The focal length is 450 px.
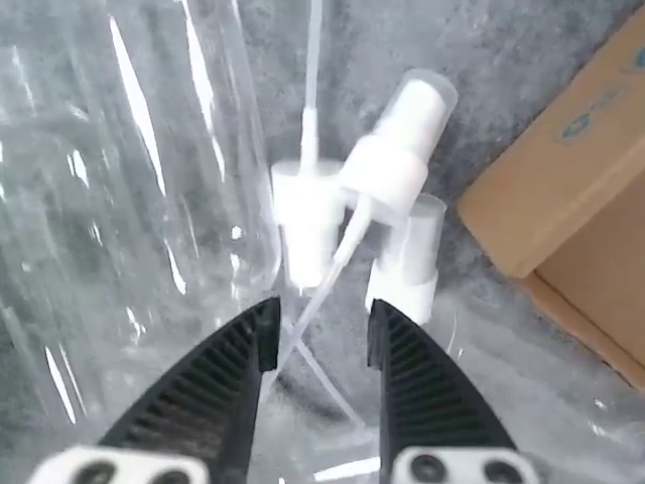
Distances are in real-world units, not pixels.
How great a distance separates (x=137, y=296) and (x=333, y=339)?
3.02 inches

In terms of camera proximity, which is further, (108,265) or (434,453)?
(108,265)

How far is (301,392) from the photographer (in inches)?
7.52

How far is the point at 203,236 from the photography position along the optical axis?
163mm

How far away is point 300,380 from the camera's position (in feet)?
0.620

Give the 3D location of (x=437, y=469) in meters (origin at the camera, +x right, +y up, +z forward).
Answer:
(0.017, -0.037, 0.075)

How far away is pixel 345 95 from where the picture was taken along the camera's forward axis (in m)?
0.148

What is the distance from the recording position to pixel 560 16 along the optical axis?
13.8cm

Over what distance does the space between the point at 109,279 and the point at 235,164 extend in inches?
2.57

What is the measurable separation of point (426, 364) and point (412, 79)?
8.8cm

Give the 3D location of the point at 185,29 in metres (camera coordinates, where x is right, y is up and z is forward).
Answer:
(-0.044, 0.065, 0.139)

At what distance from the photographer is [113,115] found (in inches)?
5.77

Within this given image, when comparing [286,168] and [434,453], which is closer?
[434,453]

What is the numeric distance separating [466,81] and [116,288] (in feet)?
0.469

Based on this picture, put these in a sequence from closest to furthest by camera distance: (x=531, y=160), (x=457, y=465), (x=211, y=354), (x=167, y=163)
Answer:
(x=457, y=465) < (x=211, y=354) < (x=531, y=160) < (x=167, y=163)

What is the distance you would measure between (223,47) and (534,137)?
0.326ft

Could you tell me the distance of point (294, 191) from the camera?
0.142 metres

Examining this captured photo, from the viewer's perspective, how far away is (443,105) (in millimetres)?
142

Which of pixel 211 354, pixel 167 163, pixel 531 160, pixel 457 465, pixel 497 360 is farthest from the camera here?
pixel 497 360

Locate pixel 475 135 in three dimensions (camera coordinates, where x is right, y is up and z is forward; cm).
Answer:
(4.7, 3.5, 15.0)

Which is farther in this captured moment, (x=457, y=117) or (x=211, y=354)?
(x=457, y=117)

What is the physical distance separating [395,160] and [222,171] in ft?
0.197

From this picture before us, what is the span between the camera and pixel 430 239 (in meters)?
0.145
